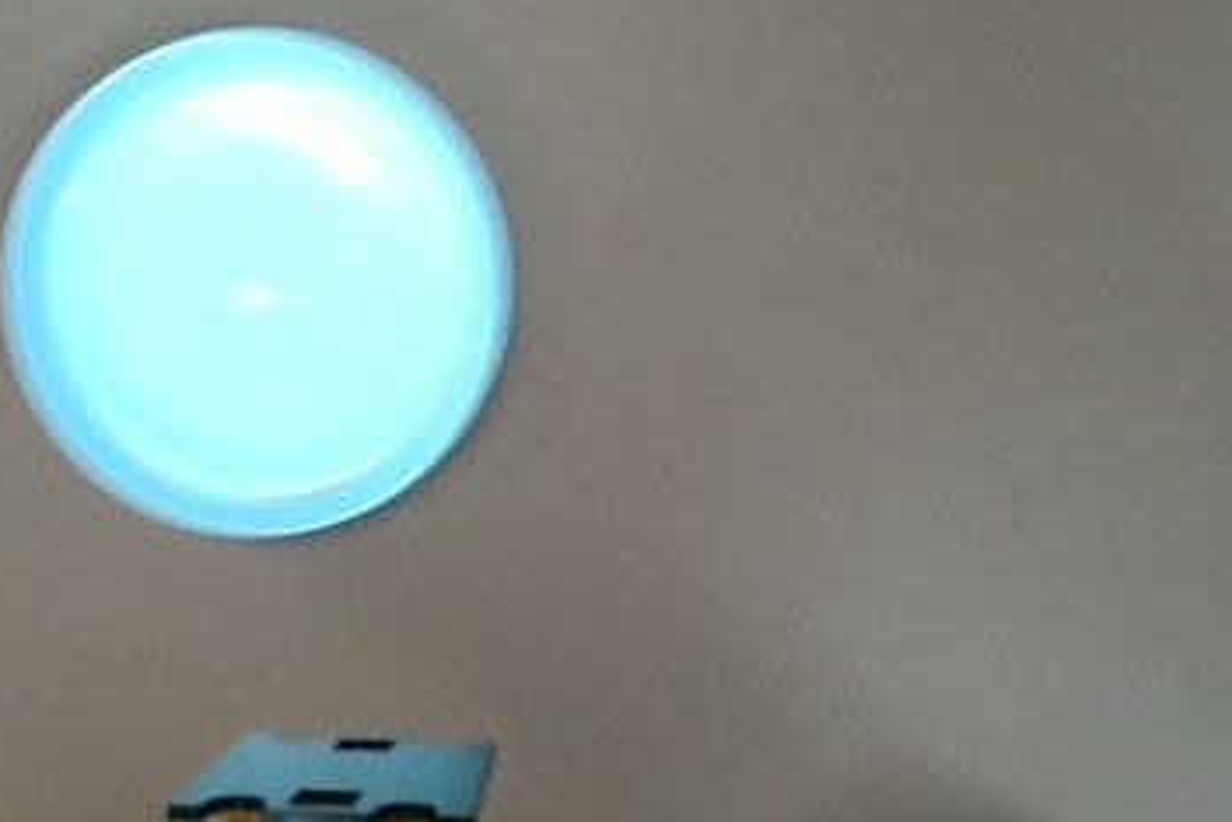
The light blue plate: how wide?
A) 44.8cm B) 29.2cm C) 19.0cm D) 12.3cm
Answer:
C)
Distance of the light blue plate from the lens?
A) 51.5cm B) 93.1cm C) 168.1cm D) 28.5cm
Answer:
A)
